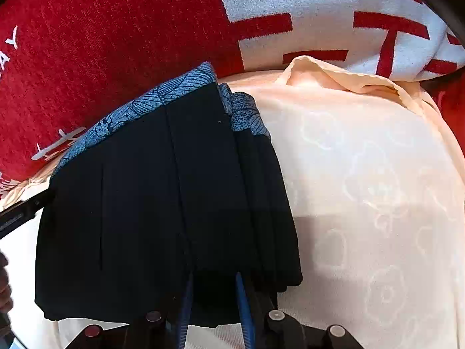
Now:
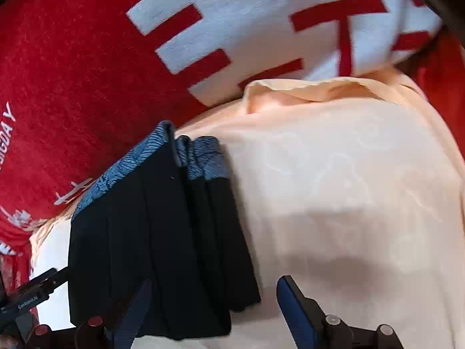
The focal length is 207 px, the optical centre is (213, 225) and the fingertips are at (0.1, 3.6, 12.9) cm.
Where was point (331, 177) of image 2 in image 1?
[366, 162]
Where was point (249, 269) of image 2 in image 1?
[295, 241]
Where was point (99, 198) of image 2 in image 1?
[94, 145]
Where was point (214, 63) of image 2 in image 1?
[276, 24]
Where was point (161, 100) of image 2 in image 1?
[204, 46]
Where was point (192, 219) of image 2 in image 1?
[242, 170]
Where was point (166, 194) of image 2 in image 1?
[208, 138]
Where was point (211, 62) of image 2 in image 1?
[273, 22]
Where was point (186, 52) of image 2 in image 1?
[252, 5]
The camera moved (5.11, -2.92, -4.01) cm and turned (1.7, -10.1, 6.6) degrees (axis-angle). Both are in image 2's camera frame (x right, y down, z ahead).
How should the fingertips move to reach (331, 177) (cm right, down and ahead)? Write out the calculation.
In image 1: (366, 162)
Lens distortion: too large to triangulate
Estimated depth ≈ 15.9 cm
Right of the camera ≈ 10.5 cm
Down from the camera ≈ -4.3 cm
From the fingertips = (right, down, depth) - fingertips = (10.5, -4.3, 15.9) - (0.1, 3.6, 12.9) = (10.4, -7.9, 3.0) cm
Would closing now pinch that exact spot? no
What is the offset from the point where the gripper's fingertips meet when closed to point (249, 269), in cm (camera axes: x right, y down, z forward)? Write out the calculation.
In image 1: (295, 241)
Lens distortion: small
Corrected for the turn = (295, 241) rotated by (-1.7, 10.1, -6.6) degrees = (343, 236)
Parallax in x = 343 - 249 = 94 px
Pixels from centre = 343 - 213 = 130 px
Depth = (focal length * move right - pixels from centre * move ahead) / parallax = (207 * 5.11 - 130 * (-4.01)) / 94 = (1057.77 - (-521.3)) / 94 = 1579.07 / 94 = 16.8 cm
Right of the camera = (x - centre x) * depth / focal length = (249 - 213) * 16.8 / 207 = 2.9 cm
Down from the camera = (y - centre y) * depth / focal length = (269 - 225) * 16.8 / 207 = 3.6 cm
From the fingertips = (right, down, depth) - fingertips = (2.9, 3.6, 16.8) - (0.1, 3.6, 12.9) = (2.8, 0.0, 3.9) cm
Would closing now pinch that exact spot? no
